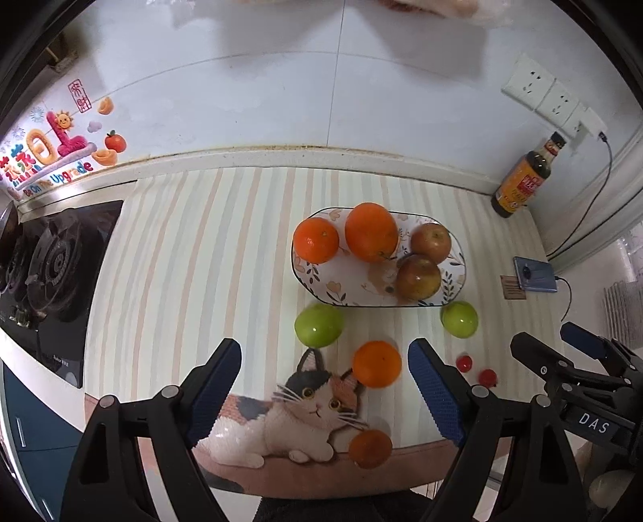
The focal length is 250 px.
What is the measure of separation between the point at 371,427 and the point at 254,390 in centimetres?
16.7

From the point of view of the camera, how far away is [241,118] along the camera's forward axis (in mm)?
337

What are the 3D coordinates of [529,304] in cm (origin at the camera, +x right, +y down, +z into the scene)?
(42.2, 6.5, 37.2)

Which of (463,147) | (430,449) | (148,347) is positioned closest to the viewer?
(430,449)

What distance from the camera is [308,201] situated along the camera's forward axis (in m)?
0.41

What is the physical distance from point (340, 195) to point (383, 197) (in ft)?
0.26

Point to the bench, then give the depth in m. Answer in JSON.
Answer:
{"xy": [181, 262], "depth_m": 0.353}

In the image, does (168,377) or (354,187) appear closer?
(168,377)

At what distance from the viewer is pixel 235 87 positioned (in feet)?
0.91

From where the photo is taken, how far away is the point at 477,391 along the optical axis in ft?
0.23

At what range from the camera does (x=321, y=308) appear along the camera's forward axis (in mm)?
297

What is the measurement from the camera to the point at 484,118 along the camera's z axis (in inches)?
11.65

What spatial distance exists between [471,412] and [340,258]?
1.020 ft

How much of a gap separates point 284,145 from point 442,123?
0.936 feet

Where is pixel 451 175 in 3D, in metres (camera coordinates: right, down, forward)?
(0.263, -0.203, 0.433)

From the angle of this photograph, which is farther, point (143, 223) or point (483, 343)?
point (143, 223)

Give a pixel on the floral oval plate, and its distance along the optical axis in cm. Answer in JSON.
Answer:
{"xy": [321, 282], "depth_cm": 34.7}

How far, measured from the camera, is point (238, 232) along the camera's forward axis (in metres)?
0.38

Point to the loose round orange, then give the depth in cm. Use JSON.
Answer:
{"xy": [376, 363], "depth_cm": 27.5}

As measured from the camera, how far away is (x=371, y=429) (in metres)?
0.28
